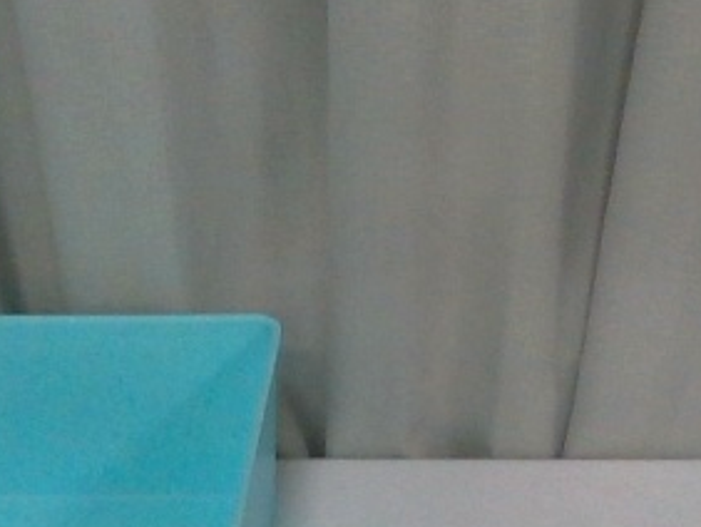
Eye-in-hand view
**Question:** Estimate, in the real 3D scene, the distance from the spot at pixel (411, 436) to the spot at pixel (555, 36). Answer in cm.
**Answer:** ~22.1 cm

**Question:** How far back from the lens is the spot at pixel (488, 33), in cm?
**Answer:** ~40.7 cm

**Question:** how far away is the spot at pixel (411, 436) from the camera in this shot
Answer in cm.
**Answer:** ~52.1 cm

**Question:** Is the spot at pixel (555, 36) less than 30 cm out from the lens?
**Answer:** no

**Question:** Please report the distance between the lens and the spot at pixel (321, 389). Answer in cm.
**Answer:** ~51.3 cm

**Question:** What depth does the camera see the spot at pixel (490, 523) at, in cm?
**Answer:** ~47.8 cm

